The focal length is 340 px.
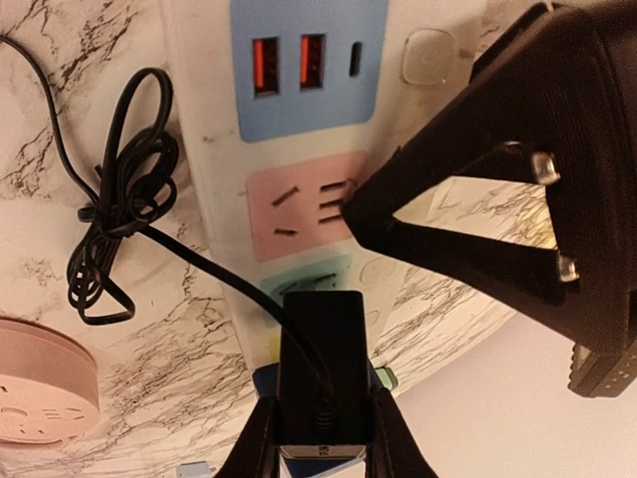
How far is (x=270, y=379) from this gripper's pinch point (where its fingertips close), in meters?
0.064

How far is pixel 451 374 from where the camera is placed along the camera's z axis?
0.537 m

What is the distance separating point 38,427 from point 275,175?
197 millimetres

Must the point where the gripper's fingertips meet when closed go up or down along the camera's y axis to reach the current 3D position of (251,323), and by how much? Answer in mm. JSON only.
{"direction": "up", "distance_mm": 18}

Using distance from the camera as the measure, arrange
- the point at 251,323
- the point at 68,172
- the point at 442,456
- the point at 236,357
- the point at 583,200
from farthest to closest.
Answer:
the point at 442,456
the point at 236,357
the point at 251,323
the point at 68,172
the point at 583,200

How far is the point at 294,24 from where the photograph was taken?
61 mm

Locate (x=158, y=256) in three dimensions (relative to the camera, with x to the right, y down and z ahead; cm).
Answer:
(-5.9, 0.8, 12.5)

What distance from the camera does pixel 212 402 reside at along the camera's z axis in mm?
251

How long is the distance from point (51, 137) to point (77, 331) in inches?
3.99

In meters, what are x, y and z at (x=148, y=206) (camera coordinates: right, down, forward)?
(-0.050, -0.009, 0.099)

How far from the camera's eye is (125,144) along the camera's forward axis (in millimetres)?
88

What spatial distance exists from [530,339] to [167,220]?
62.0 centimetres

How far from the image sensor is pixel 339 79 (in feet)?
0.240

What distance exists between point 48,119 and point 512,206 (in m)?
0.258

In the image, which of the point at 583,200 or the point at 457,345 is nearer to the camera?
the point at 583,200

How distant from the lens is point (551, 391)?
0.447m

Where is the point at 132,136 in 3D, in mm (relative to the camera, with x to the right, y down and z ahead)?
(-52, -29, 89)

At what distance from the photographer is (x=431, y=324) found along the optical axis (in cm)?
31.5

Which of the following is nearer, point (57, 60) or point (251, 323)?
point (57, 60)

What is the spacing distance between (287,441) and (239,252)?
2.19 inches

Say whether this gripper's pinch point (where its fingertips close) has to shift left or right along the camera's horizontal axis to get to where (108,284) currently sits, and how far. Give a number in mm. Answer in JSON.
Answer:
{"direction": "left", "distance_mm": 69}

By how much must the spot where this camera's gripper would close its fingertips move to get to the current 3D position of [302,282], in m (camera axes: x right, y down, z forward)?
(-0.004, -0.036, 0.028)

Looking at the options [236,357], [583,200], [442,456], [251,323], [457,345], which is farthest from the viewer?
[442,456]

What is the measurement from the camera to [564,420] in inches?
16.20

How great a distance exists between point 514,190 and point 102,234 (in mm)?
229

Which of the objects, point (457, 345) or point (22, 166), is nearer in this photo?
point (22, 166)

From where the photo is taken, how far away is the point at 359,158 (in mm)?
92
